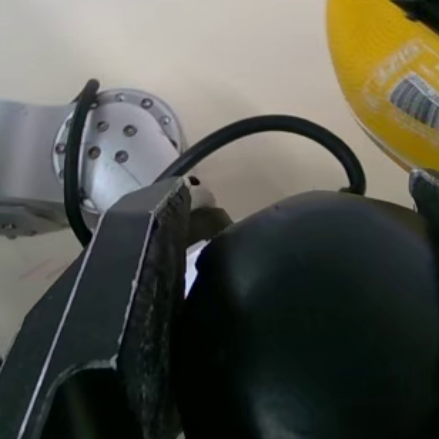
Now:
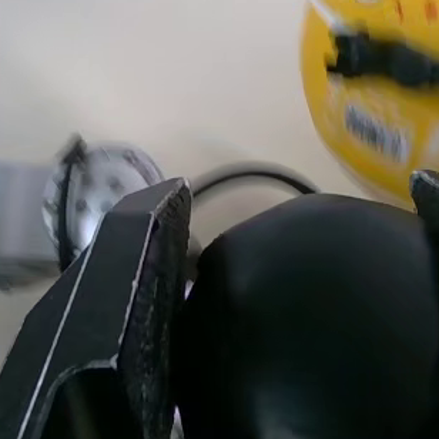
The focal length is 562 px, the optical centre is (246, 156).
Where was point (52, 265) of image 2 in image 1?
[60, 213]
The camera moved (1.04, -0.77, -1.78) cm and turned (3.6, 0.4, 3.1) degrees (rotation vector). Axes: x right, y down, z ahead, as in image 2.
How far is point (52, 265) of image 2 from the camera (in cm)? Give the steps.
Same point in image 1: (60, 213)
Lens distortion: small
With the camera's turn undone = (60, 213) rotated by (-3.6, -0.4, -3.1) degrees = (58, 259)
Shift in x = 58 - 52 = 6 px, too small to triangulate
Depth by eye: about 26.7 cm
